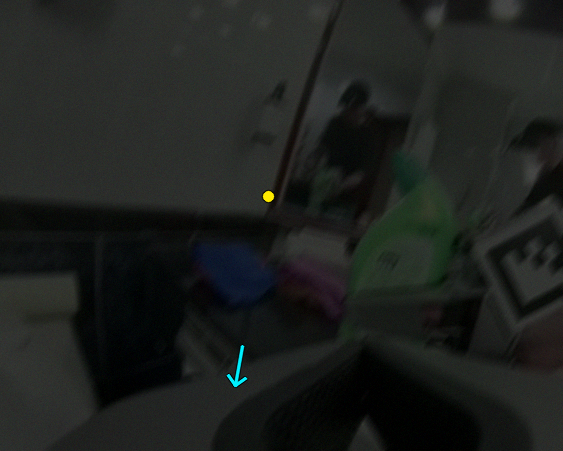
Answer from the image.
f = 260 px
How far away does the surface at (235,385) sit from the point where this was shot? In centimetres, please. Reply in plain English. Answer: Depth: 8.4 cm.
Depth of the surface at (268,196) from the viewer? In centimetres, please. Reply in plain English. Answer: Looks like 85.8 cm.
